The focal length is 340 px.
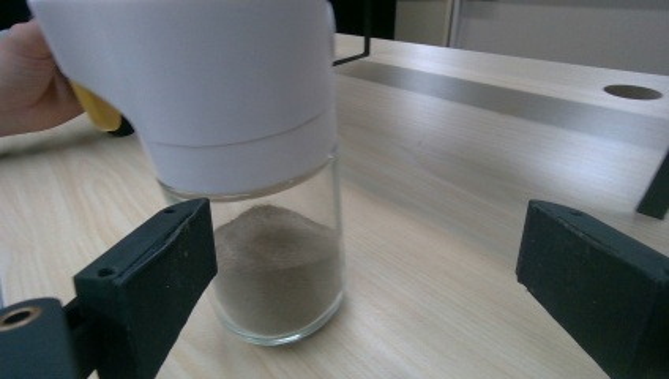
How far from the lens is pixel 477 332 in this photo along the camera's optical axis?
0.201 meters

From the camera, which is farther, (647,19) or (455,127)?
(647,19)

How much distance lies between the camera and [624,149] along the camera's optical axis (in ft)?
1.189

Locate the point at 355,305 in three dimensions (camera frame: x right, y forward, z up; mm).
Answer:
(14, 222, -75)

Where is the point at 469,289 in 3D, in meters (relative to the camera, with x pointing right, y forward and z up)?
(0.090, 0.227, -0.067)

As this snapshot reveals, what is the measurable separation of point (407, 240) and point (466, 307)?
0.068 m

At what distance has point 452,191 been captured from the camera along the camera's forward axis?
317 mm

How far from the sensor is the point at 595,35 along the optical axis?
49.49 inches

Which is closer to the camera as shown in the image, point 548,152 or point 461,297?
point 461,297

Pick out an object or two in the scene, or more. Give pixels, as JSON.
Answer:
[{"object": "shaker", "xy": [253, 172]}]

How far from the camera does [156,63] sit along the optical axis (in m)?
0.108

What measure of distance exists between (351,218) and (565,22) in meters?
1.502

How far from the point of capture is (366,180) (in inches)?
13.44

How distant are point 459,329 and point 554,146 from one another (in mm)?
275

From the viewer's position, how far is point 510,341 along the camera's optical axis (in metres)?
0.195

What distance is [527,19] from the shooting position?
4.585 feet

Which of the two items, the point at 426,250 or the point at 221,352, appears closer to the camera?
the point at 221,352

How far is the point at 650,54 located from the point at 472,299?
146.1 centimetres
